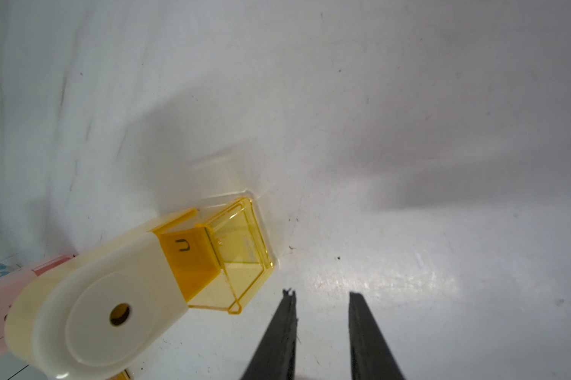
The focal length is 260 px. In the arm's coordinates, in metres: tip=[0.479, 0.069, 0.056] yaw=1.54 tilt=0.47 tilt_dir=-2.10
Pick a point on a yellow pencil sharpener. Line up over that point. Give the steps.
Yellow pencil sharpener: pixel (97, 311)
Spot straight below the gripper: (354, 254)
Offset right in the image ~ -0.093 m
Offset up in the image ~ -0.013 m
Image right, in the arm's axes = (cos(yaw), sin(yaw)) = (cos(1.54), sin(1.54)) = (0.031, 1.000)
Image up, in the arm's axes = (-sin(yaw), cos(yaw)) = (-1.000, 0.031)
Move = offset right * image right + offset up * image up = -0.093 * (0.031, 1.000) + (-0.013) * (-1.000, 0.031) = (0.010, -0.093) m
Goal = tip + move = (0.479, 0.069) + (0.010, -0.093) = (0.489, -0.024) m
Distance to move = sqrt(0.010**2 + (-0.093)**2) = 0.094 m
Lined up to begin with (within 0.02 m)? 0.094 >= 0.02, so no
